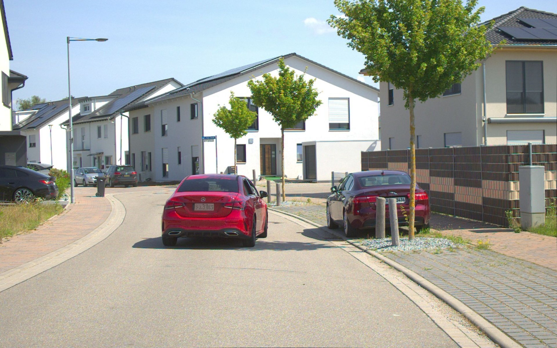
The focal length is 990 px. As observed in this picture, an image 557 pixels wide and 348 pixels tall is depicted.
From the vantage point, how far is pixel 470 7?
711 inches

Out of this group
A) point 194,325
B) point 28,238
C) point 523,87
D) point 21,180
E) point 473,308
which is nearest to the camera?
point 194,325

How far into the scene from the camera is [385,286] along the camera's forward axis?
13.0 metres

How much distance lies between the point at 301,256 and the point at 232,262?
5.65ft

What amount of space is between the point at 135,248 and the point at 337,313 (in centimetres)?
884

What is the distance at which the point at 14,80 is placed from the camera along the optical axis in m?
44.1

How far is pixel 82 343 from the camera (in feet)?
28.2

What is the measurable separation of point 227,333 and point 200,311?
1.42m

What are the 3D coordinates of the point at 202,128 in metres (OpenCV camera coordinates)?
(-4.98, -2.79, 66.50)

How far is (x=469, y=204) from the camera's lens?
85.1ft

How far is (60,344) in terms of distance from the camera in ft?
28.0

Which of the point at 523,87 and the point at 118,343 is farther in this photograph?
the point at 523,87

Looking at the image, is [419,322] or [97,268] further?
[97,268]

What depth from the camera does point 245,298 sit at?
11732 millimetres

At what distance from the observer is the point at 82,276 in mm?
13939

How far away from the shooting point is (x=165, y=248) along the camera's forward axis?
18.8m

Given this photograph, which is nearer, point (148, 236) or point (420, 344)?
point (420, 344)

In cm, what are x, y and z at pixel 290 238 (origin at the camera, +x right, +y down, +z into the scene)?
(31, 149, 2191)

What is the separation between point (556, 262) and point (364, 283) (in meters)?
3.44

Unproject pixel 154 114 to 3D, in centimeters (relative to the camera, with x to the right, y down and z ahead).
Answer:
(-950, -437, 7741)

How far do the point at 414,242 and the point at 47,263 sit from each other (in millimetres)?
7042

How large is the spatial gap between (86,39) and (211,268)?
83.1ft

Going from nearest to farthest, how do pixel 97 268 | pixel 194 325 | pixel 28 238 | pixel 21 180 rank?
1. pixel 194 325
2. pixel 97 268
3. pixel 28 238
4. pixel 21 180
